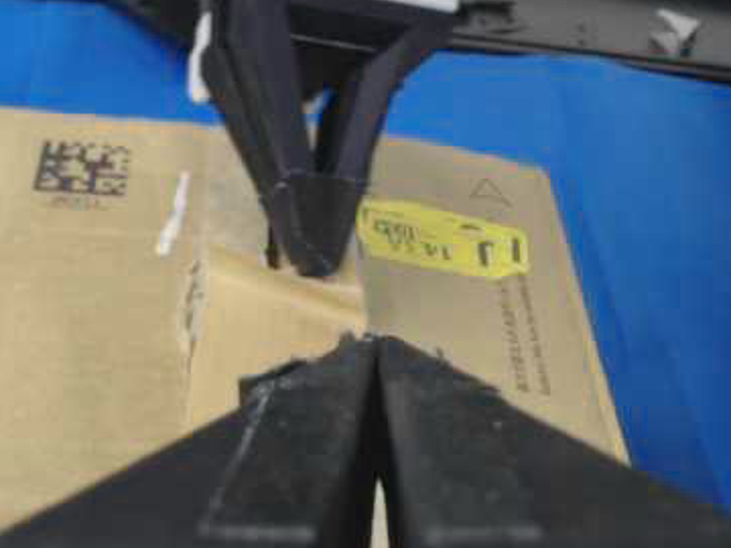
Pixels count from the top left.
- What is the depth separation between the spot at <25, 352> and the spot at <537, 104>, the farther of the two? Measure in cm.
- Roughly 39.0 cm.
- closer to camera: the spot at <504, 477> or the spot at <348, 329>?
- The spot at <504, 477>.
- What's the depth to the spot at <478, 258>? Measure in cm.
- Roughly 44.9 cm.
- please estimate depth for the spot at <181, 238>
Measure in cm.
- Roughly 43.4 cm.
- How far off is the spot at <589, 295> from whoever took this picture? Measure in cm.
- Roughly 62.2 cm.
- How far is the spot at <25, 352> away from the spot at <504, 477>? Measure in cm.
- Roughly 29.4 cm.
